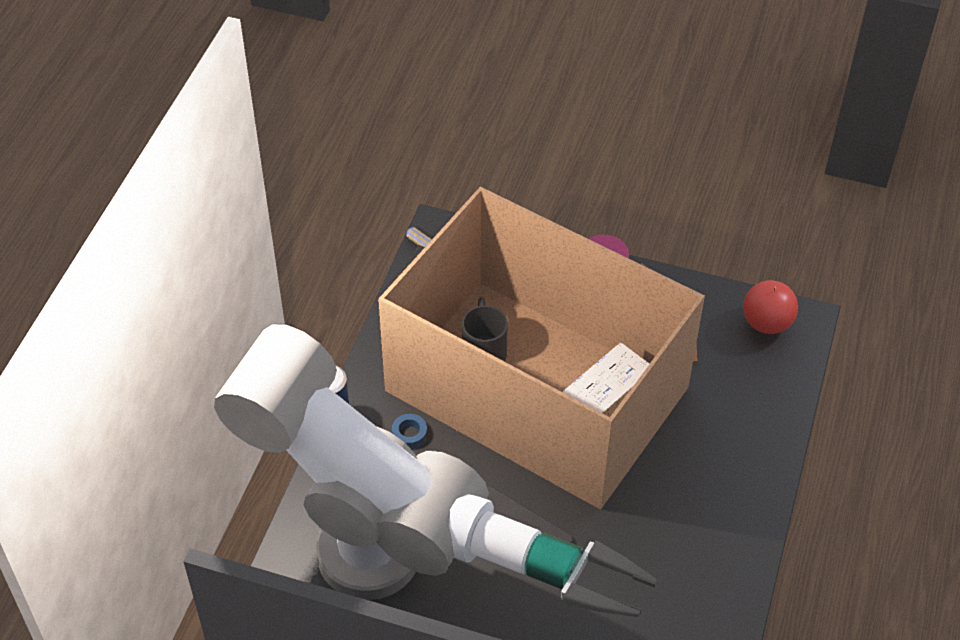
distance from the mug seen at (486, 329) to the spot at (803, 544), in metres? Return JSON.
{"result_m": 0.92}
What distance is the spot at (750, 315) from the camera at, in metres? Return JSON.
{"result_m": 2.47}
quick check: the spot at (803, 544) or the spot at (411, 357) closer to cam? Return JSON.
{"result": "spot at (411, 357)"}
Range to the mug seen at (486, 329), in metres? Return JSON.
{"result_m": 2.47}
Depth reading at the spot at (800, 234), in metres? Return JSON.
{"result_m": 3.52}
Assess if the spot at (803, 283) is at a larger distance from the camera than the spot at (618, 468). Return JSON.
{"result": true}
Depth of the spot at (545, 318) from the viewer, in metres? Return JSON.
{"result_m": 2.51}
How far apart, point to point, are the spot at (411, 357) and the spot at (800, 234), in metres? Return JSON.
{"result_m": 1.47}
